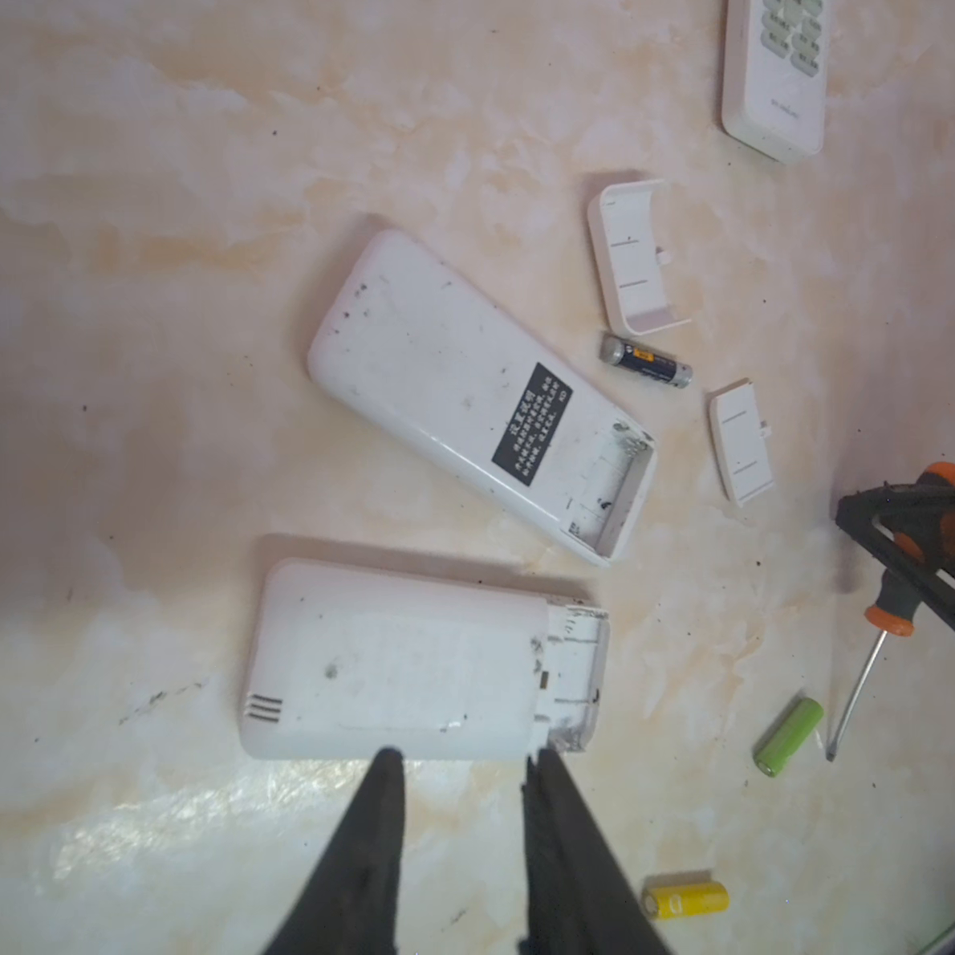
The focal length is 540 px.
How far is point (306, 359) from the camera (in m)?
0.171
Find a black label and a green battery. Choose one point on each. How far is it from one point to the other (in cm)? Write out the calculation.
Black label: at (545, 398), depth ~ 18.7 cm
Green battery: at (797, 725), depth ~ 26.2 cm
Offset in the image plane ~ 19.4 cm
Depth offset = 26.2 - 18.7 = 7.5 cm
Total distance = sqrt(offset in the image plane**2 + depth offset**2) = sqrt(19.4**2 + 7.5**2) = 20.8 cm
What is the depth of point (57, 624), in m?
0.144
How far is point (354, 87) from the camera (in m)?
0.177
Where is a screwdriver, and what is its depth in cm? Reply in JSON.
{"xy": [925, 531], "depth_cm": 26.7}
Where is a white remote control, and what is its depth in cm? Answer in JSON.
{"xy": [791, 117], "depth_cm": 24.4}
